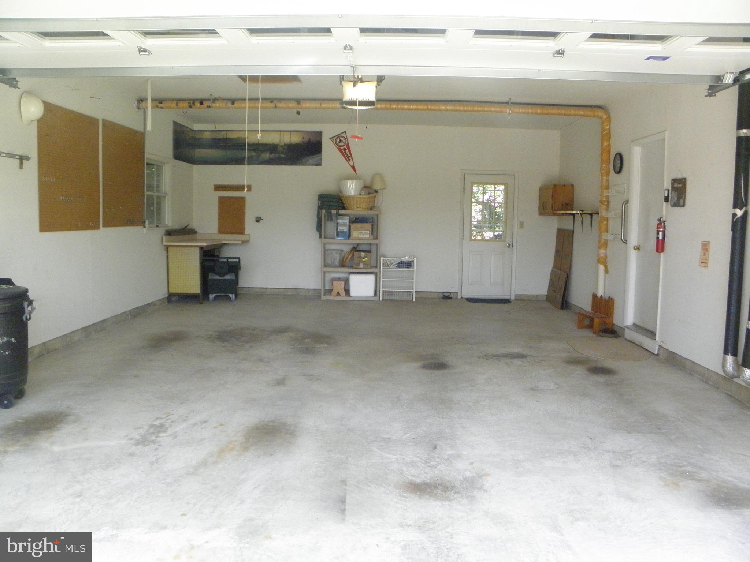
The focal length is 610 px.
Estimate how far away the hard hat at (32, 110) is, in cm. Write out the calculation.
Edges: (27, 92), (27, 124)
Physical size: about 27.7 cm
Size in the image = 124 - 92 = 32 px
Depth = focal length * physical size / size in the image = 610 * 27.7 / 32 = 528.0 cm
